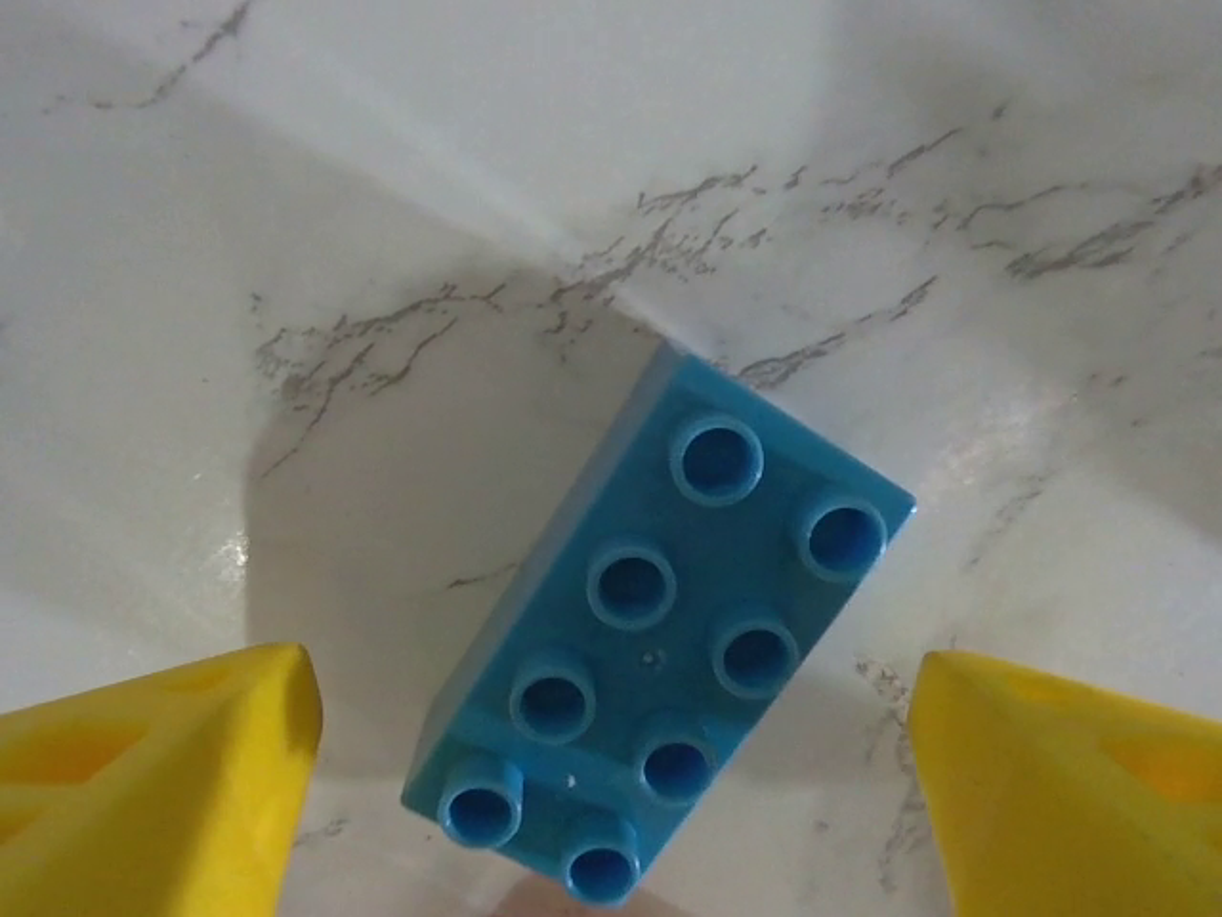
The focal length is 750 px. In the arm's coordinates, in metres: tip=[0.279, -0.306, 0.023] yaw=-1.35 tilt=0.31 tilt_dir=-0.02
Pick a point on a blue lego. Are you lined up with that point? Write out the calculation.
Blue lego: at (715, 535)
Spot straight below the gripper: (615, 688)
Error right in the picture: about 0.010 m
Error up in the picture: about 0.024 m
Picture right, in the arm's axes = (cos(yaw), sin(yaw)) = (cos(-1.35), sin(-1.35)) = (0.219, -0.976)
Picture up, in the arm's axes = (-sin(yaw), cos(yaw)) = (0.976, 0.219)
Move = error right * picture right + error up * picture up = 0.010 * (0.219, -0.976) + 0.024 * (0.976, 0.219) = (0.026, -0.005) m
Goal = tip + move = (0.279, -0.306) + (0.026, -0.005) = (0.305, -0.311) m
Distance to move = sqrt(0.026^2 + (-0.005)^2) = 0.026 m
Lined up (within 0.02 m)? 0.026 >= 0.02, so no
